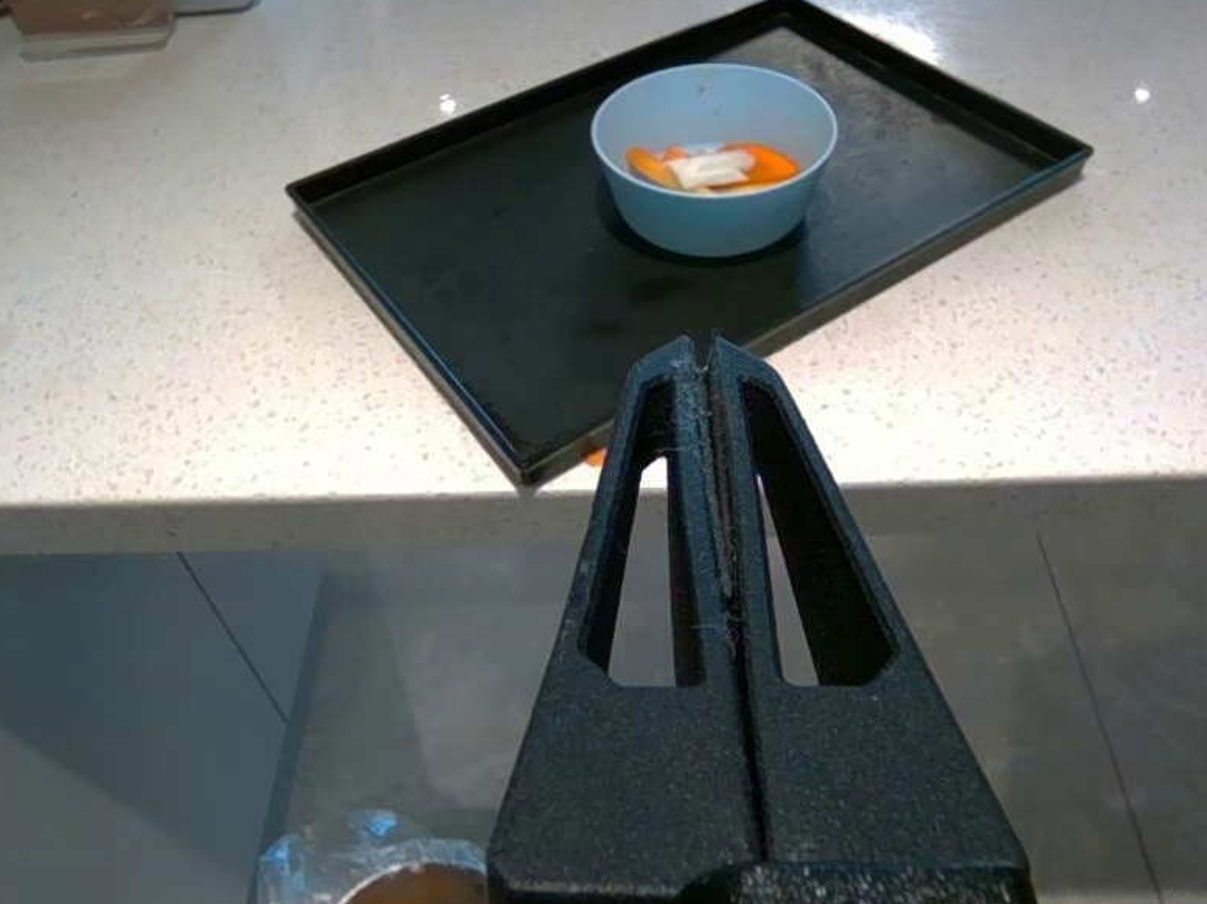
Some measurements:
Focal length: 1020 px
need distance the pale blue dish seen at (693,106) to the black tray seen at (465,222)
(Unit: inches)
5.5 inches
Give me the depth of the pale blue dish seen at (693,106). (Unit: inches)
21.9 inches
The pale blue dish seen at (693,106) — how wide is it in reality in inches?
4.6 inches
